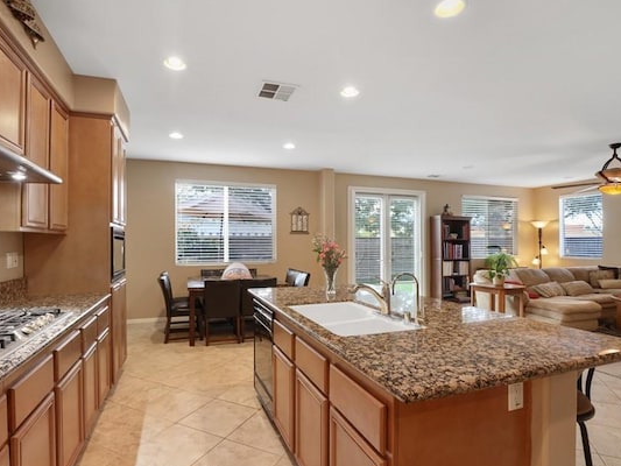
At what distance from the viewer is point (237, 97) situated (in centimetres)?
312

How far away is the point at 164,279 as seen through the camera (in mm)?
4161

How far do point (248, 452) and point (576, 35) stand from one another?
3396 millimetres

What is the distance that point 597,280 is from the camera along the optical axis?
620 cm

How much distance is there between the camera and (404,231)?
23.9ft

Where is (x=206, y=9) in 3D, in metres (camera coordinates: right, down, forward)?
(-0.60, -1.29, 1.95)

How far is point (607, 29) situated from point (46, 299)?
418 cm

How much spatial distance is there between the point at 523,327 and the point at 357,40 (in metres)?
1.96

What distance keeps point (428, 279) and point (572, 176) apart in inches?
135

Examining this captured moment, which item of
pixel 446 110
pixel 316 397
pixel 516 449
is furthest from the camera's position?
pixel 446 110

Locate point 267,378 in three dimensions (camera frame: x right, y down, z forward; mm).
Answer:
(-324, 1073, 2473)

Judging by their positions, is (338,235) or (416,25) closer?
(416,25)

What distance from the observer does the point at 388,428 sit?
1115 millimetres

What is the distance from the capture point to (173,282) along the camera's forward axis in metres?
5.38

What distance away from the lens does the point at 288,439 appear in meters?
1.99

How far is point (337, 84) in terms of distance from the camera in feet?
9.59

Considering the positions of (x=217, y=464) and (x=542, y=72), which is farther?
(x=542, y=72)

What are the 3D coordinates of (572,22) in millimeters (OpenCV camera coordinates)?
(1585, -1275, 2192)

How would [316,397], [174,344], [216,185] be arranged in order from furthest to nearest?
[216,185]
[174,344]
[316,397]

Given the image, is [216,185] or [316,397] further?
[216,185]

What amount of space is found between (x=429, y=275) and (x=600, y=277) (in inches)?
109

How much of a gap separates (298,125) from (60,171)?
239 centimetres

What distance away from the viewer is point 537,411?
131cm
